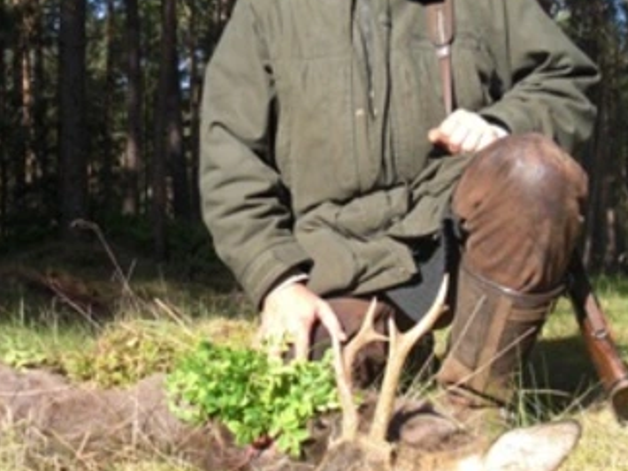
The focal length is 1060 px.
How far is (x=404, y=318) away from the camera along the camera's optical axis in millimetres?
3848

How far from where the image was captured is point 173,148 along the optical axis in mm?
22425

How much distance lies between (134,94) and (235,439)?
57.3ft

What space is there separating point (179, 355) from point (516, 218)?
4.43 ft

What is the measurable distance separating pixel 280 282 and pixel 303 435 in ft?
2.63

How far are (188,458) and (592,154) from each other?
2207 centimetres

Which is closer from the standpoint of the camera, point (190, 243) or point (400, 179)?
point (400, 179)

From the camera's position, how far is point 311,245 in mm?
3782

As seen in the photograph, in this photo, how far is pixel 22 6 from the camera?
27.2 meters

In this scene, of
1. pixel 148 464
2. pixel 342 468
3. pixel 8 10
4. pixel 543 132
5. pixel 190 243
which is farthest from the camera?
pixel 8 10

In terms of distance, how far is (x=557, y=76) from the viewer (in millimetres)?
3836

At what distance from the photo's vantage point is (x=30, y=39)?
2878 cm

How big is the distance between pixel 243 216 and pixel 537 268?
103 centimetres

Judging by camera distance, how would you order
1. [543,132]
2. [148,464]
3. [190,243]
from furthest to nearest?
[190,243], [543,132], [148,464]

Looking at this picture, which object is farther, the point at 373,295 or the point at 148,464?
the point at 373,295

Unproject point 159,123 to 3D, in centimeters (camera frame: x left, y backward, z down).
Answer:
(269, -1838, -196)

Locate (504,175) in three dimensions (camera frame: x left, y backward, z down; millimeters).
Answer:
(-612, -3415, -194)

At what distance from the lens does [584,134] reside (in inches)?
149

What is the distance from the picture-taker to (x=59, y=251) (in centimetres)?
1437

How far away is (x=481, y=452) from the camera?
2.72 meters

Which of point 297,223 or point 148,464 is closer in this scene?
point 148,464

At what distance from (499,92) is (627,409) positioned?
1245mm

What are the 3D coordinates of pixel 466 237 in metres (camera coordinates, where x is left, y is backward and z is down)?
(-0.52, -3.61, 0.01)
